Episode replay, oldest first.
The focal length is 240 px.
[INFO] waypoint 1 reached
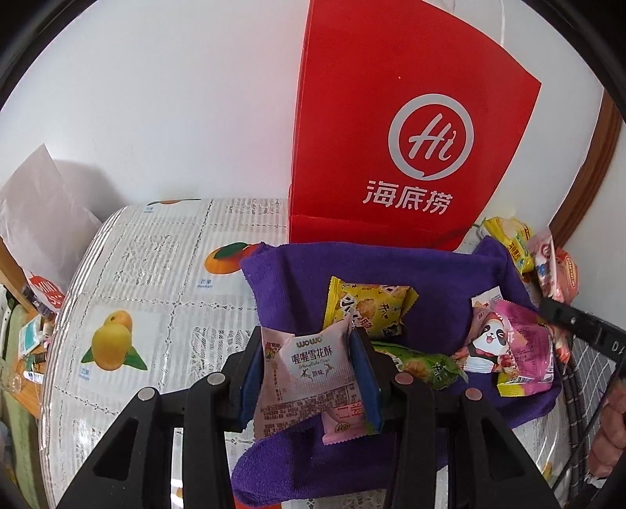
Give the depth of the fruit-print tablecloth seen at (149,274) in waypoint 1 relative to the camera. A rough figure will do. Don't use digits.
two hundred twenty-four millimetres

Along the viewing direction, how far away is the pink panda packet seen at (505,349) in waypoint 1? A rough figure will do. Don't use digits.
one hundred forty-nine millimetres

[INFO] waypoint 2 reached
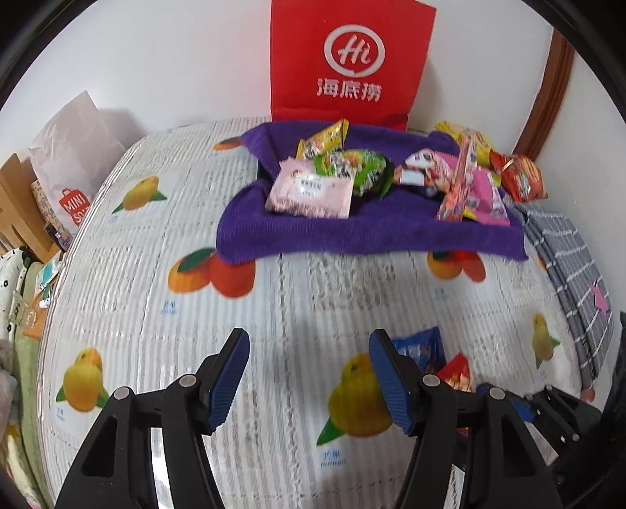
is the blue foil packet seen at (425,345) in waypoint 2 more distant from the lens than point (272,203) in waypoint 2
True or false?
false

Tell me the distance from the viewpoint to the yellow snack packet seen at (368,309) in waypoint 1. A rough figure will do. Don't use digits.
one hundred eighty-two millimetres

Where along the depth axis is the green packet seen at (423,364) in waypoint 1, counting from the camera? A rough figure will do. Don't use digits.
one hundred forty-three millimetres

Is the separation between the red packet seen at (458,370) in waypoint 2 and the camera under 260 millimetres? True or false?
true

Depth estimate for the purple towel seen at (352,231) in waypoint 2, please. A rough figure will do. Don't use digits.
one hundred ninety-six millimetres

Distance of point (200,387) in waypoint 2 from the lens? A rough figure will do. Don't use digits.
seventy-one millimetres

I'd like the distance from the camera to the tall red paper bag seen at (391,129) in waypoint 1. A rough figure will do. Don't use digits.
one hundred fifty-four millimetres

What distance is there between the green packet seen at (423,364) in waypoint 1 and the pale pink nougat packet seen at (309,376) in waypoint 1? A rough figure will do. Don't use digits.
eighty-eight millimetres

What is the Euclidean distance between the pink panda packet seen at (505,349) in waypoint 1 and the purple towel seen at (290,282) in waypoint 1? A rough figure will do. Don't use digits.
two hundred six millimetres

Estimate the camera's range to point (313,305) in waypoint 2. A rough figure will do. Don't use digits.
one hundred ninety millimetres

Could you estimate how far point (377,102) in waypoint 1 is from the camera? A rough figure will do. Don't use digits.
one hundred thirty-seven millimetres

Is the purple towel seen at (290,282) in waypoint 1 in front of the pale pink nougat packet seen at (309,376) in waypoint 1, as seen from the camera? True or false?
false

